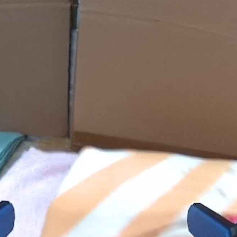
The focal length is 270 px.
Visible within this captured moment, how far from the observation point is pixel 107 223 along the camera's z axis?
0.168 meters

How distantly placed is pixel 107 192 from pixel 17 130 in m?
0.201

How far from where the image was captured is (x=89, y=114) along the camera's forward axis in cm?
30.2

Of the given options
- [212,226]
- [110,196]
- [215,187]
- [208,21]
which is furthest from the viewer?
[208,21]

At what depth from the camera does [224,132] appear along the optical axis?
11.81 inches

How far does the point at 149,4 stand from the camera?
243 mm

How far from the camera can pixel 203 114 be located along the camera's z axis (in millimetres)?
292

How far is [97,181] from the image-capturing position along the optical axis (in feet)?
0.636

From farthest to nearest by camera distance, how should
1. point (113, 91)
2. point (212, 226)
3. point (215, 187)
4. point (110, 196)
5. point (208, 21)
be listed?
point (113, 91), point (208, 21), point (215, 187), point (110, 196), point (212, 226)

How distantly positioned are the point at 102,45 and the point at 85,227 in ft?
0.578

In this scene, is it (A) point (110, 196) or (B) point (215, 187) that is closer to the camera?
(A) point (110, 196)

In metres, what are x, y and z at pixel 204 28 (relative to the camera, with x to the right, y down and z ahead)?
(0.086, -0.092, 0.250)

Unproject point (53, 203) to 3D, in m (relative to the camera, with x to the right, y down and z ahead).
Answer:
(-0.043, 0.056, 0.170)

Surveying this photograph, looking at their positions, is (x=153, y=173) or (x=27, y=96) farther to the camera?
(x=27, y=96)

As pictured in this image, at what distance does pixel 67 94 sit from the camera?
0.306 m

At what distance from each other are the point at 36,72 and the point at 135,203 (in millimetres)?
194

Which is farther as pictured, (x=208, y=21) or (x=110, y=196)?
(x=208, y=21)

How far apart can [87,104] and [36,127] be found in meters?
0.083

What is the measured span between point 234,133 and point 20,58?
0.870 feet

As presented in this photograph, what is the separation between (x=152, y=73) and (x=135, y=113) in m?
0.050

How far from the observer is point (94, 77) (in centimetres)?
28.1

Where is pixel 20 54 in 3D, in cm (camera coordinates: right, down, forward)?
(-11.1, -7.5, 29.0)

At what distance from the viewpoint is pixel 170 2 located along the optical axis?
241 mm
